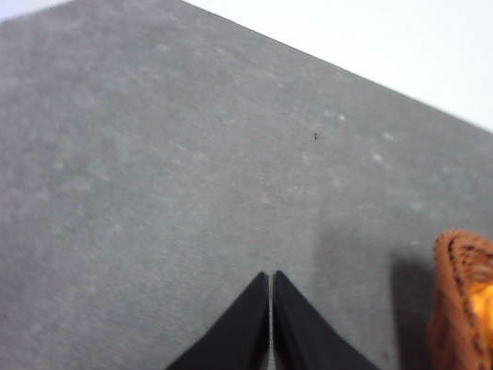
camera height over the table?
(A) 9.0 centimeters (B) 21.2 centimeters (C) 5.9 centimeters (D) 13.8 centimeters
B
